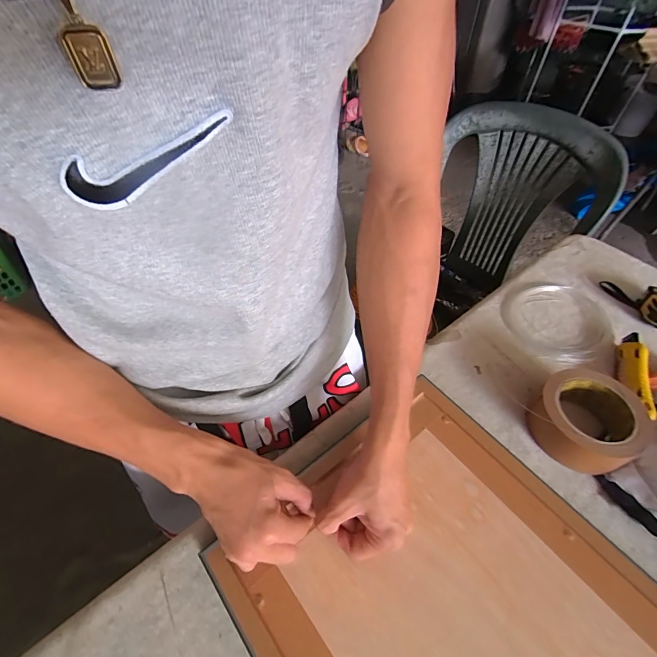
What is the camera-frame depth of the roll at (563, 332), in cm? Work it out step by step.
Edges: (504, 324), (610, 324)
Actual size across the view ≈ 16.0 cm
Size in the image = 610 - 504 = 106 px
Focal length ≈ 360 px
Distance from the camera = focal length × actual size / size in the image = 360 × 16.0 / 106 = 54.3 cm
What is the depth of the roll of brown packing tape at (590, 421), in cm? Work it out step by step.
Edges: (543, 385), (644, 451)
Actual size across the view ≈ 13.9 cm
Size in the image = √((644 - 543)² + (451 - 385)²) = 121 px
Distance from the camera = focal length × actual size / size in the image = 360 × 13.9 / 121 = 41.4 cm
